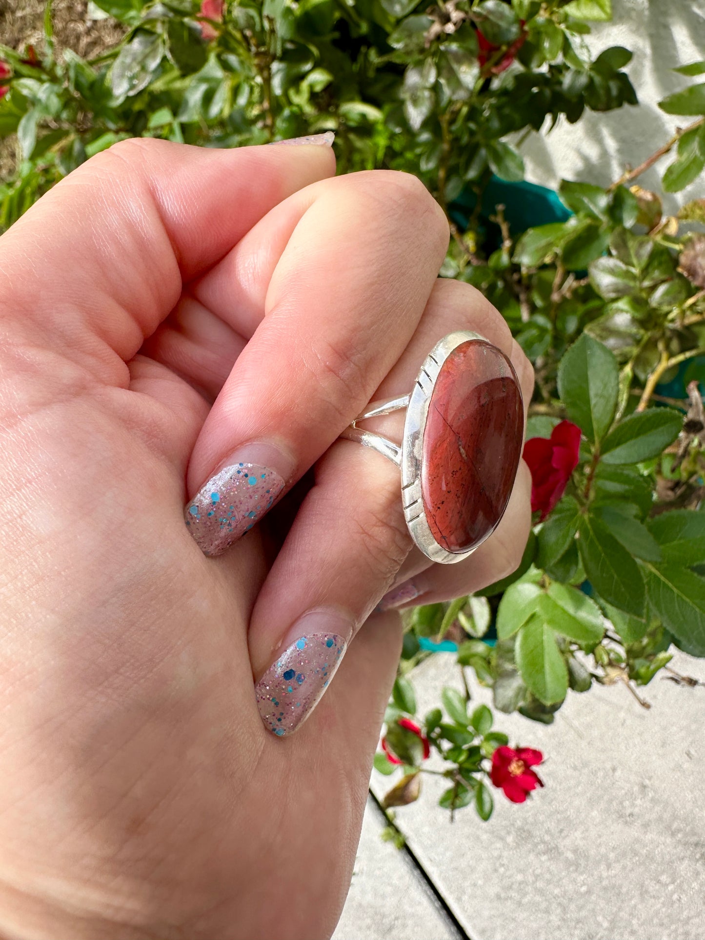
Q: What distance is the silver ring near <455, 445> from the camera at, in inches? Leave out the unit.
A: 5.5
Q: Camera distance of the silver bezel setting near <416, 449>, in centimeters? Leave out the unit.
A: 13.9
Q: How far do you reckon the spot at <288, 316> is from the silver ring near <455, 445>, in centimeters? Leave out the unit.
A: 3.0
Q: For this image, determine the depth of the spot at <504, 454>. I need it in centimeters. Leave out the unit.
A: 14.7
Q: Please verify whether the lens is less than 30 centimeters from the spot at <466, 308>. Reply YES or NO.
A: YES.
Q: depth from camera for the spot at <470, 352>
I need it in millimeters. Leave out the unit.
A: 143
